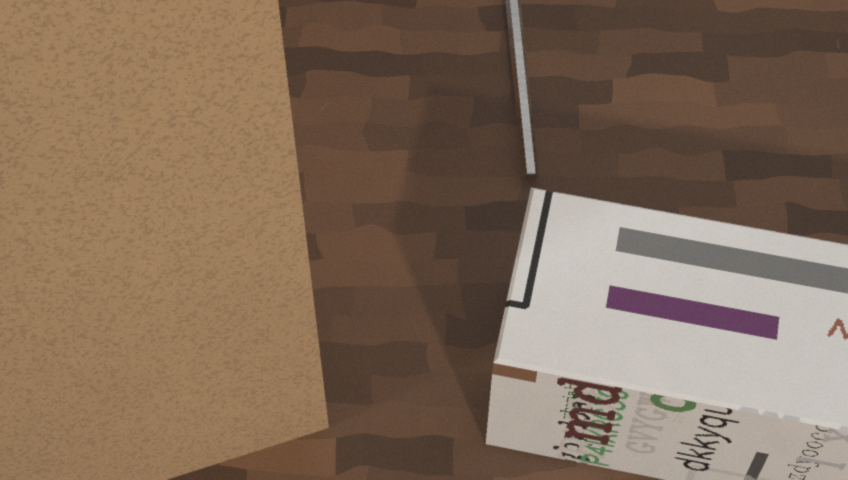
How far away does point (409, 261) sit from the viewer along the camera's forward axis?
14.38 inches

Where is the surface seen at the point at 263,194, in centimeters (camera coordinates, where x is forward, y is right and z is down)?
(25.6, -2.7, -0.8)

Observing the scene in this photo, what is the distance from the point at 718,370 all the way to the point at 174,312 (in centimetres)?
11.0

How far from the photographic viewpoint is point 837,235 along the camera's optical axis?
370 mm

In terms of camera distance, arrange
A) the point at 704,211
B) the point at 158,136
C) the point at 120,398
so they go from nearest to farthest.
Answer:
the point at 158,136, the point at 120,398, the point at 704,211

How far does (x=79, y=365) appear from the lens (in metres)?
0.282

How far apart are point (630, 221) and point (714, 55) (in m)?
0.095

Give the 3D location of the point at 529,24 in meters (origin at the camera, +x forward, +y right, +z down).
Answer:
(0.405, 0.028, -0.058)

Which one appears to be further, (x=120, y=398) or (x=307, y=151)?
(x=307, y=151)

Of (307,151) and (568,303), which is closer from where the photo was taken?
(568,303)

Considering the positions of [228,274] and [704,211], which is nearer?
[228,274]

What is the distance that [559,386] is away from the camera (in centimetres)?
30.8

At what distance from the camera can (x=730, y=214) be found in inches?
14.68

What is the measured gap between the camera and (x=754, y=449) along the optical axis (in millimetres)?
313

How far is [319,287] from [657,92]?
0.344 feet

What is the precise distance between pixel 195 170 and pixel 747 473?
0.146 metres

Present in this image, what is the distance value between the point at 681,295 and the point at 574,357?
0.027 m

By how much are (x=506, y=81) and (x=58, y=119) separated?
190 millimetres

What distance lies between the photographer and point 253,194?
255mm

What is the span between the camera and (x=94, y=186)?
23.8 cm

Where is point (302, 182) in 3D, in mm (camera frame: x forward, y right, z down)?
(378, -31, -14)

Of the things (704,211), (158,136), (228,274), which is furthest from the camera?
(704,211)

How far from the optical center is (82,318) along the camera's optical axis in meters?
0.269
